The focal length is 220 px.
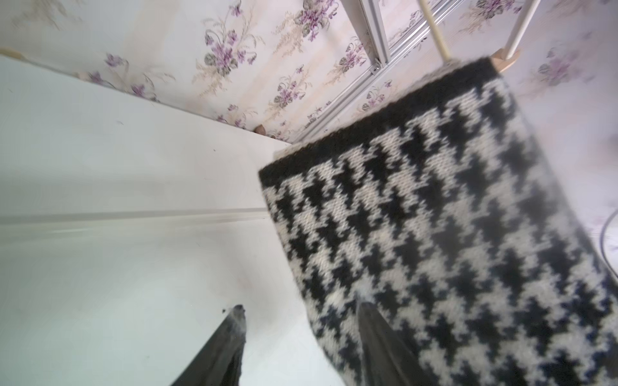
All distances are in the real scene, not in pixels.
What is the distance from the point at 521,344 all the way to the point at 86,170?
0.406 m

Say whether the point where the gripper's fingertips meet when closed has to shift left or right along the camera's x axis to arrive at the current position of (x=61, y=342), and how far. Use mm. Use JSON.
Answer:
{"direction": "left", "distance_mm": 185}

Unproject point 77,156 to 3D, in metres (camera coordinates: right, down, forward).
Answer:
(-0.252, -0.036, 0.239)

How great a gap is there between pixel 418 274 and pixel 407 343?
43 mm

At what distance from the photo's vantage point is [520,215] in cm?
13.5

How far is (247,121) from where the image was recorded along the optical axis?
600 millimetres

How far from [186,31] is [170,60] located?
0.178 ft

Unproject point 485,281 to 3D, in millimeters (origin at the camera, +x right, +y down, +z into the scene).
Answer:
(117, 55, 141)

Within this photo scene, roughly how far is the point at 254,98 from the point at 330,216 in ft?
1.588

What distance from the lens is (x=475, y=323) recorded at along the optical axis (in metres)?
0.139

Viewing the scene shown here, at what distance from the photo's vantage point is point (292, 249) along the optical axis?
16.0cm

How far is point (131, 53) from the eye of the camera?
0.331 metres

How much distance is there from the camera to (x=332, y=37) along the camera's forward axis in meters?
0.529

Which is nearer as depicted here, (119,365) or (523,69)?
(119,365)

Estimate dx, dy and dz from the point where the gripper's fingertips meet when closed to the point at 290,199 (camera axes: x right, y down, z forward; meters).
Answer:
(-0.011, -0.044, 0.063)

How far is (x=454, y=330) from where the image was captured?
0.463ft

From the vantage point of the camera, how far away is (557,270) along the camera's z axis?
0.131 m

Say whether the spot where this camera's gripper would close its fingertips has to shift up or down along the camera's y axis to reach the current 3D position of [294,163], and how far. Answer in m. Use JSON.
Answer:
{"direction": "up", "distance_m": 0.069}

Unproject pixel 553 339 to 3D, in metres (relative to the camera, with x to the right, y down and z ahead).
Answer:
(0.149, 0.084, 0.130)

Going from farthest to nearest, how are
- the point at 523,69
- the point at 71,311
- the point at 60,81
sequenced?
the point at 523,69, the point at 60,81, the point at 71,311

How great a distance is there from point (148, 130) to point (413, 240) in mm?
380

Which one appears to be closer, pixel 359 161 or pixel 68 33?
pixel 359 161

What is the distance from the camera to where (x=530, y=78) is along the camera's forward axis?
57.0cm

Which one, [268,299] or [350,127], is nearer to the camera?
[350,127]

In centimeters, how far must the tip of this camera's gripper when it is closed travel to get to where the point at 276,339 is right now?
25.8

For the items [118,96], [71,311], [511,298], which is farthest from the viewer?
[118,96]

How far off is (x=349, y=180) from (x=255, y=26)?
402 mm
